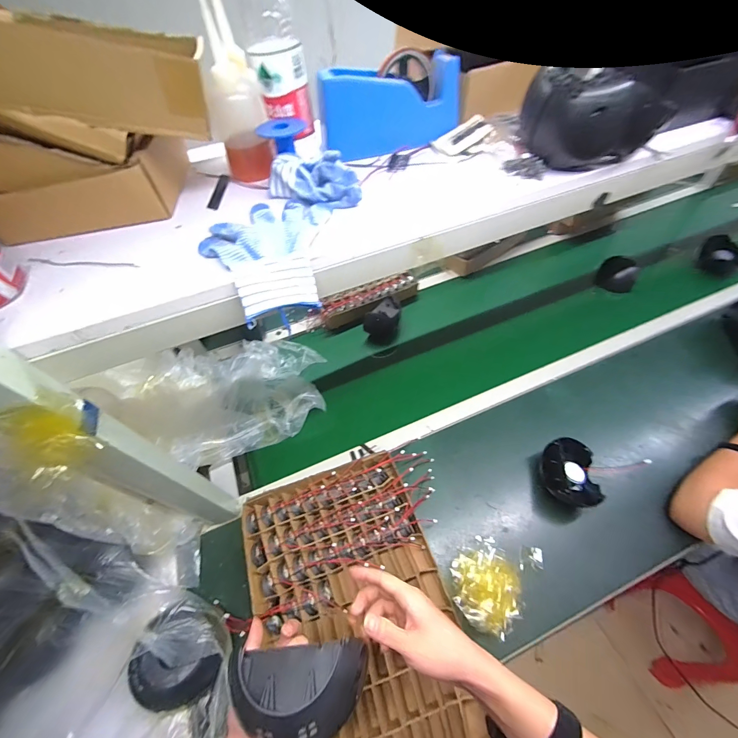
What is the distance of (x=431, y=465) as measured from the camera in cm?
72.5

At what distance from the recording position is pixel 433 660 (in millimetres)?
312

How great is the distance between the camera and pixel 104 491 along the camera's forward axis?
0.559m

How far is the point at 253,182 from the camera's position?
481 mm

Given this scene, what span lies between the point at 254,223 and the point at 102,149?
6.29 inches

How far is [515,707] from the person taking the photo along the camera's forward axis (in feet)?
0.972

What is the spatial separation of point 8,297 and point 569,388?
1.001 metres

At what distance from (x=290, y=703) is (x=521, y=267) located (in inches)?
49.53

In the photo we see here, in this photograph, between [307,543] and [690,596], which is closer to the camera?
[307,543]

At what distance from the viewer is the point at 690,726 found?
0.925 meters

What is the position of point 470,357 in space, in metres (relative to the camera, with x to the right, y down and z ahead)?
(0.282, -0.029, 0.922)

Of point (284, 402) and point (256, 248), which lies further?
point (284, 402)

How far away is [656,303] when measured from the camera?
40.36 inches

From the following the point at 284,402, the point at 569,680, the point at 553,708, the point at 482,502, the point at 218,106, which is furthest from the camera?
the point at 569,680

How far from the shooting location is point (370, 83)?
1.444 ft

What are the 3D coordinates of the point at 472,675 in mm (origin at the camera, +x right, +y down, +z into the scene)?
(98, 289, 307)

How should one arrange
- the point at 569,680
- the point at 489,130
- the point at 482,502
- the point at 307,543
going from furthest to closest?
the point at 569,680 → the point at 482,502 → the point at 307,543 → the point at 489,130

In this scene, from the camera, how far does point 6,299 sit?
33.6 cm

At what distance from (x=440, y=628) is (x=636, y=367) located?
85.6 centimetres

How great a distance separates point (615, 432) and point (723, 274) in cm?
68.6

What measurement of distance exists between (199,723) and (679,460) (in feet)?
3.317

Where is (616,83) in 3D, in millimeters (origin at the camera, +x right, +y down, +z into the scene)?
(261, -300, 355)

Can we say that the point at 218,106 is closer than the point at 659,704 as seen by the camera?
Yes
